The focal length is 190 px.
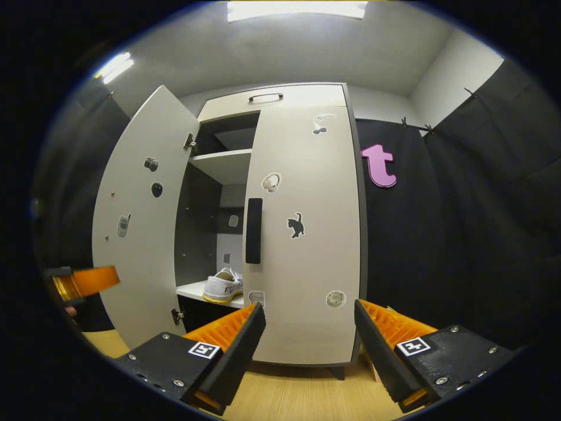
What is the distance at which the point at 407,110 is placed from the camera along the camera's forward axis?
4.776 feet

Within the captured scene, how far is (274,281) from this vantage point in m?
0.377

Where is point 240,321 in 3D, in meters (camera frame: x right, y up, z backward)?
(-0.034, -0.095, -0.116)

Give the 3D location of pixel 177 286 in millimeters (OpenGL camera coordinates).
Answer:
(-338, -266, -487)

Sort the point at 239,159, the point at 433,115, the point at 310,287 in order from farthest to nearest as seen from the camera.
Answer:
the point at 433,115 → the point at 239,159 → the point at 310,287

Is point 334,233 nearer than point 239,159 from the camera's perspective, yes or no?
Yes

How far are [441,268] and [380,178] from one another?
0.649m

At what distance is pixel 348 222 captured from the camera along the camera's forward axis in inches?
14.90

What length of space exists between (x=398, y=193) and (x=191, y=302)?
1.079m

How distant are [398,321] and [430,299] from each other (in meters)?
0.973

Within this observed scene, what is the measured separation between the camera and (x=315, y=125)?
0.454 meters

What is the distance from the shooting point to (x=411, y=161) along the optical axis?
2.762 ft

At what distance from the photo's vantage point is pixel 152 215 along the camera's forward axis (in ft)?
1.320

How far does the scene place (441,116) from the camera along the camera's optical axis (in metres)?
1.032

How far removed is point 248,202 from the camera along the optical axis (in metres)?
0.383

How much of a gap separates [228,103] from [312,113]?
32.8cm

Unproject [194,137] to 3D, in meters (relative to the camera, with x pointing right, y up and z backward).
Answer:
(-0.303, 0.281, -0.551)

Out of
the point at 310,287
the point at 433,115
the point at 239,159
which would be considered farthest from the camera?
the point at 433,115

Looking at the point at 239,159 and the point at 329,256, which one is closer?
the point at 329,256

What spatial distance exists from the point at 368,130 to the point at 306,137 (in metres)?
0.782

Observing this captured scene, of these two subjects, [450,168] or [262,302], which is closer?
[262,302]

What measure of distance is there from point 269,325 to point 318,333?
0.377ft

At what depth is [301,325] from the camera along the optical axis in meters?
0.343
